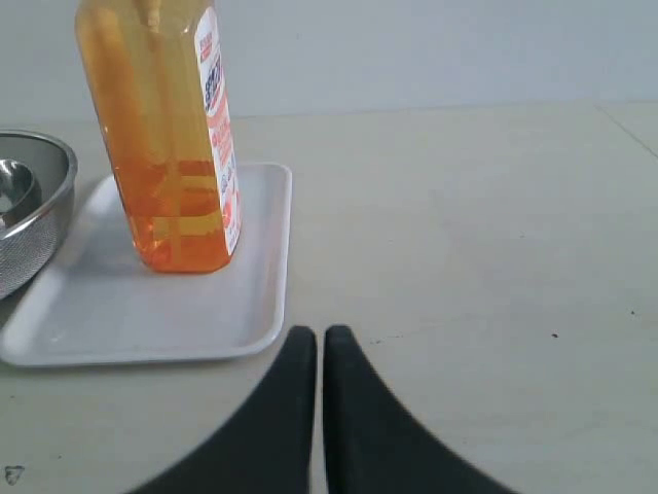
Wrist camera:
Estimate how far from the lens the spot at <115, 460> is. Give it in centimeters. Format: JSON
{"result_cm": 28.3}
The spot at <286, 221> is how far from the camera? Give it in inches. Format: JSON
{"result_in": 18.0}
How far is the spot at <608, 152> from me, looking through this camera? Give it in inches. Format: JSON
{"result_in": 22.0}
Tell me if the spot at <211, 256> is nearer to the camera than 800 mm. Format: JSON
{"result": true}
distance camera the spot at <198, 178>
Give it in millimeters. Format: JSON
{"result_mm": 365}
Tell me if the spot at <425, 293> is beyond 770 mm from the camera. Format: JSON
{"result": false}
